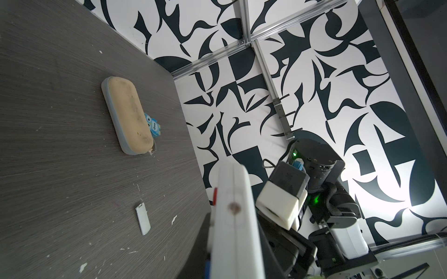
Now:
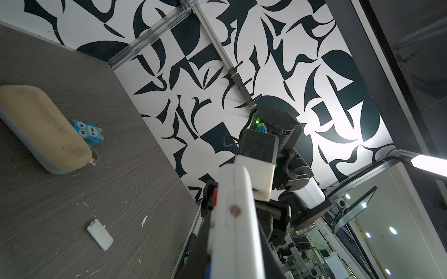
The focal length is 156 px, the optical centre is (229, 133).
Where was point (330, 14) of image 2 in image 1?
[384, 67]
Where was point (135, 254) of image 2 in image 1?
[163, 249]
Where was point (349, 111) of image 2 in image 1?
[397, 167]
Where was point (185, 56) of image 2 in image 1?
[235, 80]
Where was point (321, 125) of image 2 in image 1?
[362, 174]
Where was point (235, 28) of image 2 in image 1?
[285, 64]
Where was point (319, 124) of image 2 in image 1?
[359, 172]
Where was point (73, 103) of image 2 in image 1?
[145, 100]
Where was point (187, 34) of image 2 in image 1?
[241, 62]
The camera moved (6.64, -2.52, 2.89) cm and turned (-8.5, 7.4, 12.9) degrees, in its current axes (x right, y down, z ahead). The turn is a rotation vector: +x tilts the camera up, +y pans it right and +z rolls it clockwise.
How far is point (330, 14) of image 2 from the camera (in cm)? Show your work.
Match in image 1: (384, 67)
Lens distortion: small, but non-square pixels can throw off triangulation
Depth by eye ≈ 67.4 cm
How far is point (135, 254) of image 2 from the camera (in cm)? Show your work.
Match in image 1: (163, 249)
Lens distortion: small, but non-square pixels can throw off triangulation
Depth by eye ≈ 36.9 cm
